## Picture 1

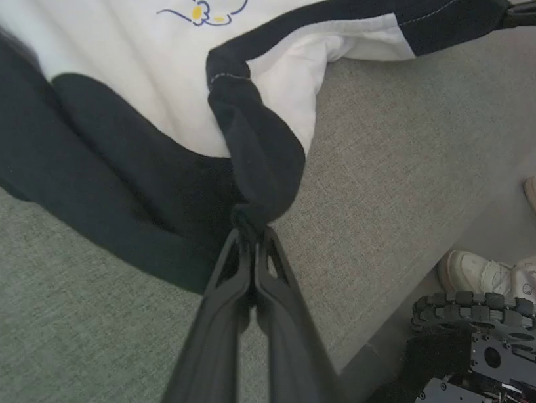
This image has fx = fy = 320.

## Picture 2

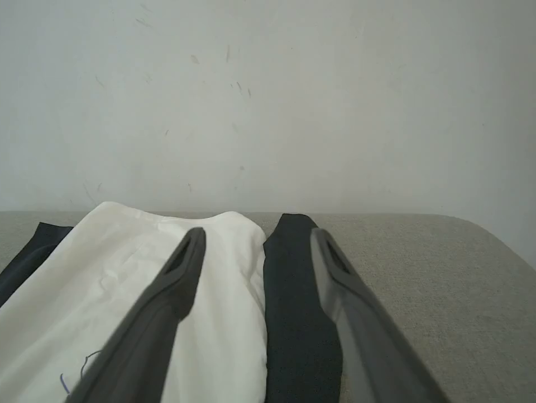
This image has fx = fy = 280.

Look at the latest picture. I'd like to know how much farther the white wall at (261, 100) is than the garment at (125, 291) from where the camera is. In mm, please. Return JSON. {"answer_mm": 222}
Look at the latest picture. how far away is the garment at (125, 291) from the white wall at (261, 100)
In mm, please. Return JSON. {"answer_mm": 395}
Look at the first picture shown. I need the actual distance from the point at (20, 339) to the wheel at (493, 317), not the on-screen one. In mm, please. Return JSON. {"answer_mm": 516}
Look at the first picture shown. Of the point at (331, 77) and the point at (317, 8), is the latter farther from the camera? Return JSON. {"answer": false}
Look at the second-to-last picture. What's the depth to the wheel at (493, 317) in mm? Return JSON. {"answer_mm": 438}
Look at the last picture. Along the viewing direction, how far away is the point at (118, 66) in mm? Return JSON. {"answer_mm": 506}
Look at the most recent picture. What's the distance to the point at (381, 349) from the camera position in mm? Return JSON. {"answer_mm": 62}
